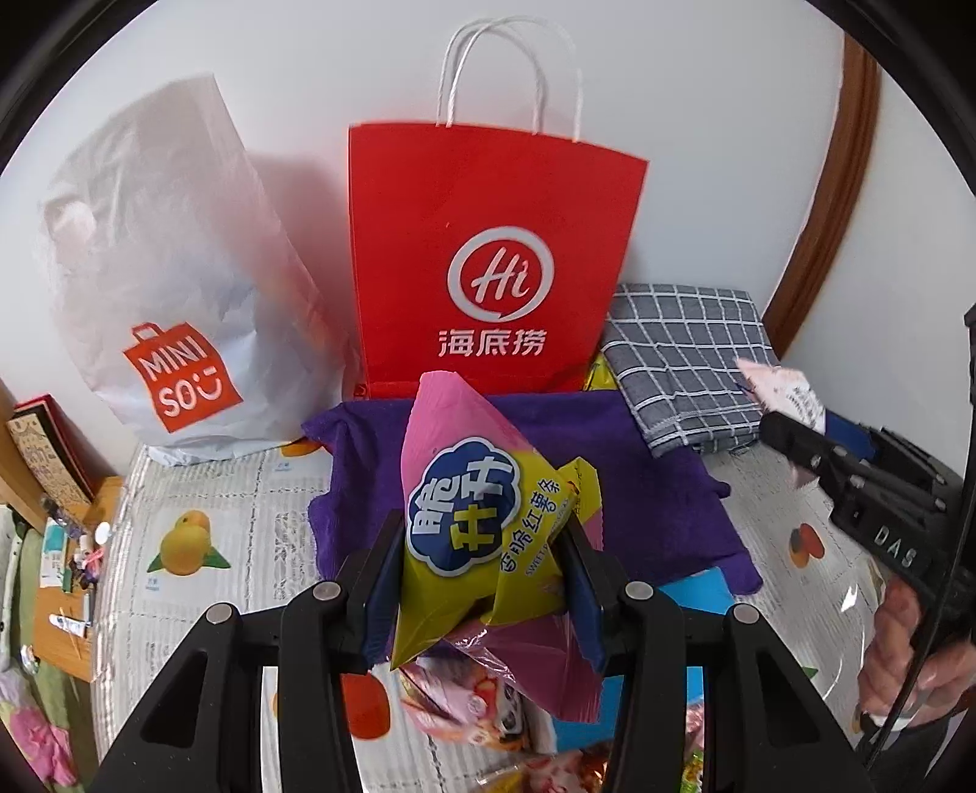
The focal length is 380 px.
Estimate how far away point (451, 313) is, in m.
0.30
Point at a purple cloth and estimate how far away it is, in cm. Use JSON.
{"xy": [665, 521], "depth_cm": 30.9}
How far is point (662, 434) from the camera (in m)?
0.33
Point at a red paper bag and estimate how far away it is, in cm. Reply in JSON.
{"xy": [489, 238], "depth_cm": 25.2}
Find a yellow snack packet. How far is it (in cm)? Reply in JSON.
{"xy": [486, 505], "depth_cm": 8.9}
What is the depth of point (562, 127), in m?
0.28
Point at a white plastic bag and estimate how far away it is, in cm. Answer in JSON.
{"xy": [191, 315], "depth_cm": 19.0}
